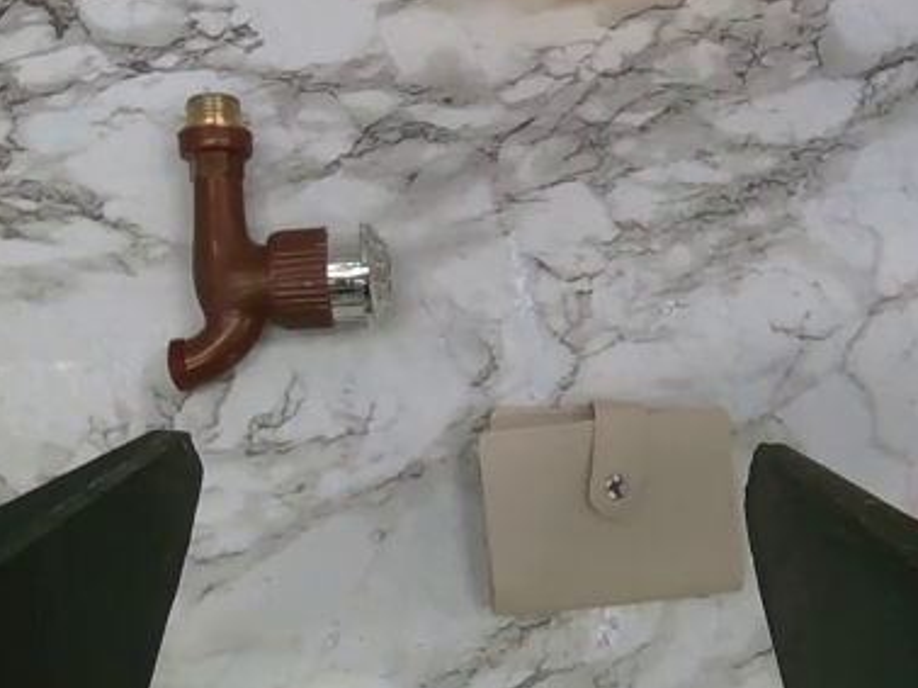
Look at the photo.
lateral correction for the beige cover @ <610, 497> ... right
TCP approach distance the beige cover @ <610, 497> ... 11 cm
